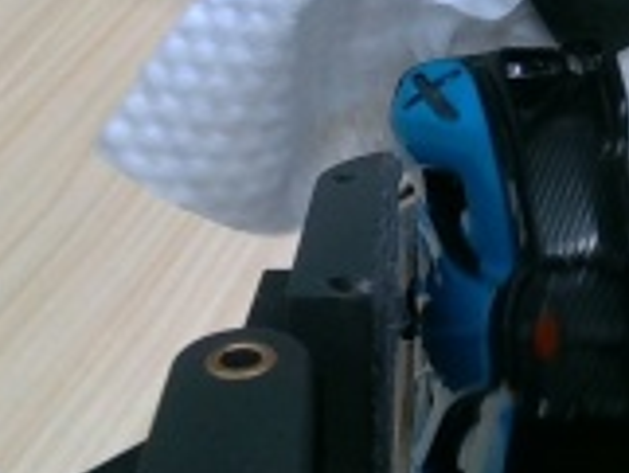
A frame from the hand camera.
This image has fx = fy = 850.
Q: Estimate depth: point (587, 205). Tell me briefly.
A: About 7.4 cm from the camera.
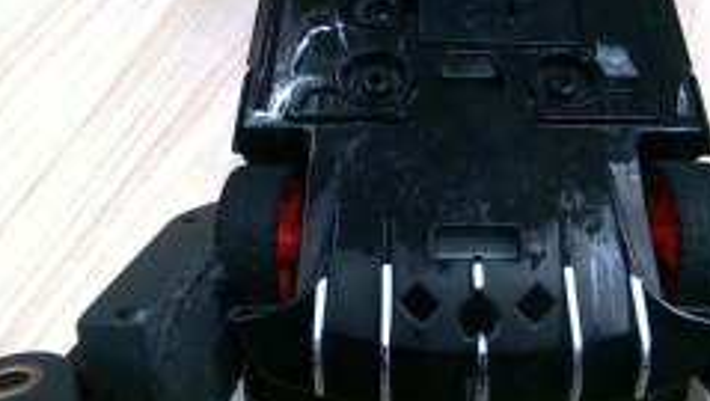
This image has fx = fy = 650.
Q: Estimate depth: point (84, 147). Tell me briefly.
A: About 14.1 cm from the camera.
